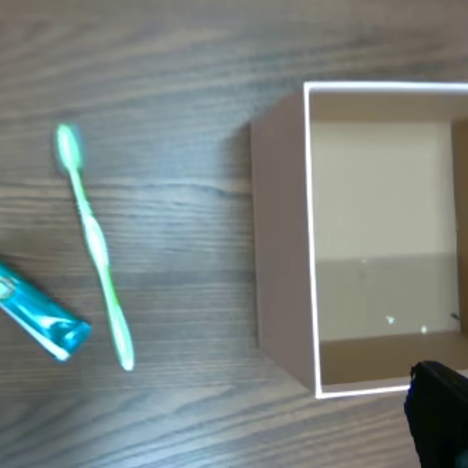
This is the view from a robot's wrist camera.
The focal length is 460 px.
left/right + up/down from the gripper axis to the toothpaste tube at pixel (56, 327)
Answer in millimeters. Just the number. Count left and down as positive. 93, 149
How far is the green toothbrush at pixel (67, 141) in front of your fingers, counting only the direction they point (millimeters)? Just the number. 247
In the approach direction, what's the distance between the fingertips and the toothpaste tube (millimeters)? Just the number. 192
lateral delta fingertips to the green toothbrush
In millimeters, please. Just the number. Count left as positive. 83
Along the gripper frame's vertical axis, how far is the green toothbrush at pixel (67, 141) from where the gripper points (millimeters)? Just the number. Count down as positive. 27
